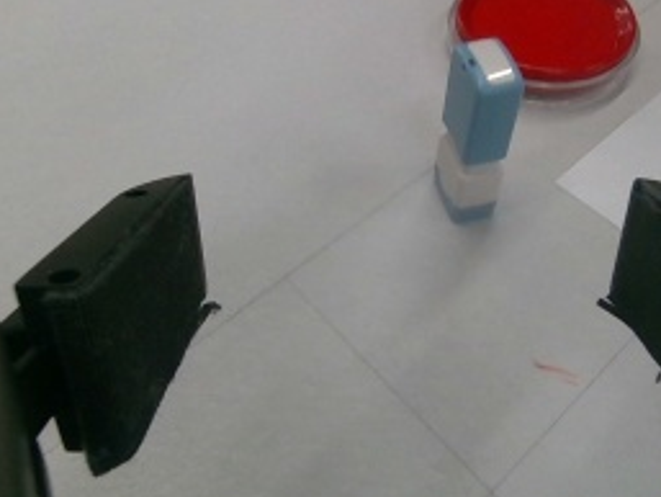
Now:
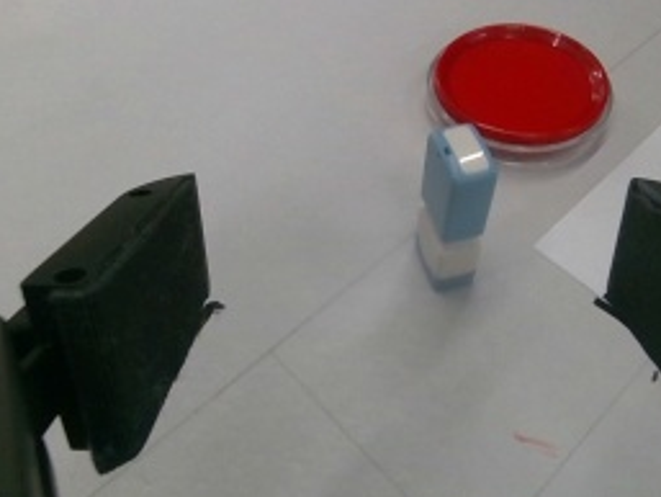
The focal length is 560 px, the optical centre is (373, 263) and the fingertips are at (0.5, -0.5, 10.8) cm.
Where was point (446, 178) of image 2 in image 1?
[470, 91]
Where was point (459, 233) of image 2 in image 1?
[480, 154]
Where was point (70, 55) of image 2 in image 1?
out of view
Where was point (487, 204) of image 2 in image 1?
[511, 126]
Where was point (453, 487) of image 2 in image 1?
[471, 412]
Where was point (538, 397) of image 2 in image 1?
[559, 327]
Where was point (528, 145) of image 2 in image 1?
[551, 81]
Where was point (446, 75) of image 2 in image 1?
[468, 14]
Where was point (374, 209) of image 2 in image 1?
[392, 145]
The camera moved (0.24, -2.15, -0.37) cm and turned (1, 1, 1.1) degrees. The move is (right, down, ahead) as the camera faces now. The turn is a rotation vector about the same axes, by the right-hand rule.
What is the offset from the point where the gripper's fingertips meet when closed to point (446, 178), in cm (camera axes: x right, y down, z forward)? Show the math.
Match in image 1: (470, 91)
Lens distortion: small
Corrected for the turn = (470, 91) rotated by (-1, -1, -1.1) degrees = (456, 100)
Shift in y = 100 - 178 = -78 px
Pixels from centre = 100 - 263 = -163 px
Depth = (focal length * move down - pixels from centre * move ahead) / shift = (560 * (-2.15) - (-163) * (-0.37)) / (-78) = (-1204 - 60.31) / (-78) = -1264.31 / (-78) = 16.2 cm
Right of the camera = (x - centre x) * depth / focal length = (446 - 373) * 16.2 / 560 = 2.1 cm
Down from the camera = (y - centre y) * depth / focal length = (178 - 263) * 16.2 / 560 = -2.5 cm
Offset = (right, down, depth) - fingertips = (2.1, -2.5, 16.2) - (0.5, -0.5, 10.8) = (1.6, -2.0, 5.4) cm
Between the fingers? no
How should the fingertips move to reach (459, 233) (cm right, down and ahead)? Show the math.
Match in image 1: (480, 154)
Lens distortion: small
Corrected for the turn = (480, 154) rotated by (-1, -1, -1.1) degrees = (468, 163)
Shift in y = 163 - 233 = -70 px
Pixels from centre = 163 - 263 = -100 px
Depth = (focal length * move down - pixels from centre * move ahead) / shift = (560 * (-2.15) - (-100) * (-0.37)) / (-70) = (-1204 - 37) / (-70) = -1241 / (-70) = 17.7 cm
Right of the camera = (x - centre x) * depth / focal length = (459 - 373) * 17.7 / 560 = 2.7 cm
Down from the camera = (y - centre y) * depth / focal length = (233 - 263) * 17.7 / 560 = -0.9 cm
Offset = (right, down, depth) - fingertips = (2.7, -0.9, 17.7) - (0.5, -0.5, 10.8) = (2.2, -0.4, 6.9) cm
Between the fingers? no
